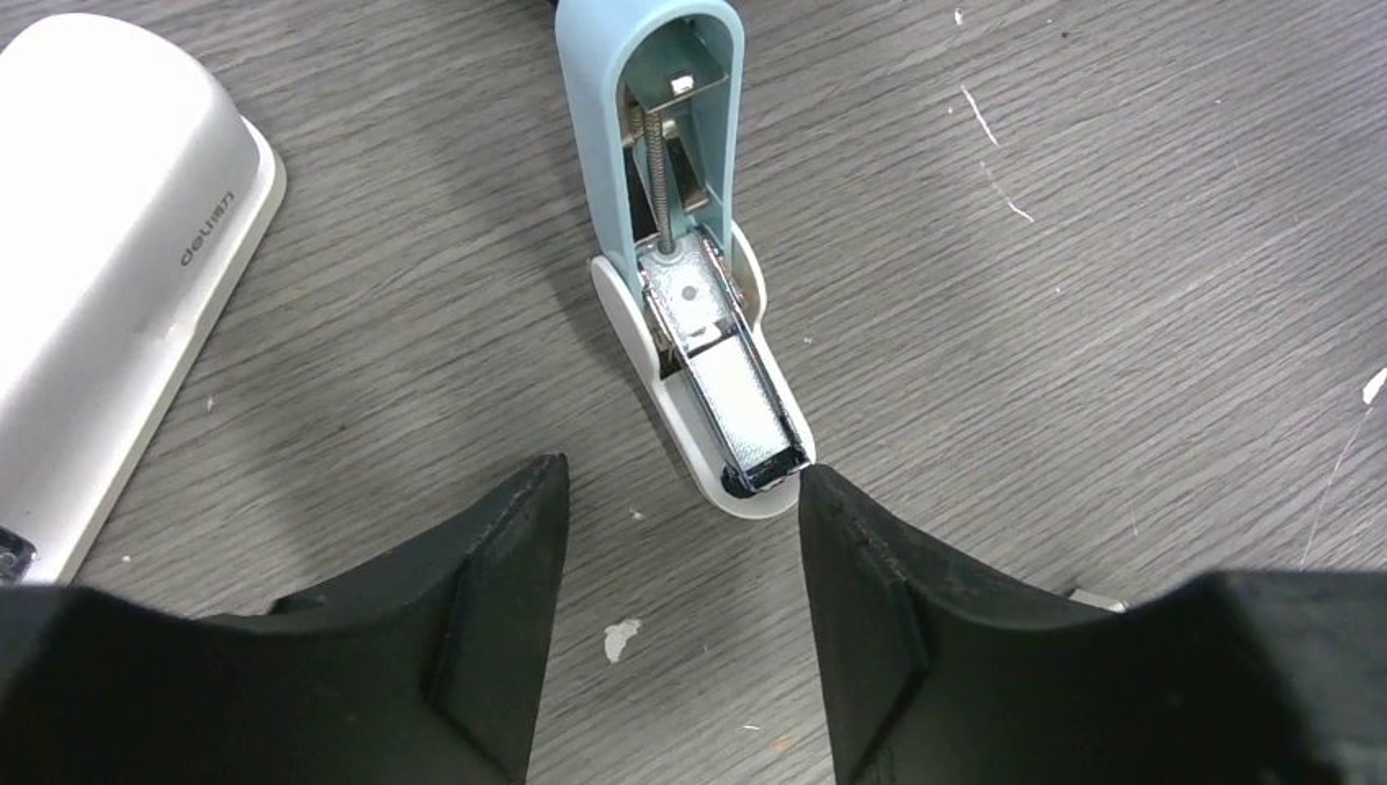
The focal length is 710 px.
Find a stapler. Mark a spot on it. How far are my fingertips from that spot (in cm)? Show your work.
Where the fingertips would meet: at (681, 482), depth ≈ 14.9 cm
Stapler: at (648, 49), depth ≈ 9.6 cm
Forward = object depth - fingertip depth = 9.6 - 14.9 = -5.3 cm
Right of the fingertips ≈ -0.4 cm
Down from the fingertips ≈ -6.5 cm
Total distance = √(forward² + right² + down²) = √((-5.3)² + (-0.4)² + (-6.5)²) = 8.4 cm
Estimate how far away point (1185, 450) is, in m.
0.19
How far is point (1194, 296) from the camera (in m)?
0.19
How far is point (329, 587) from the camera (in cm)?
8.3
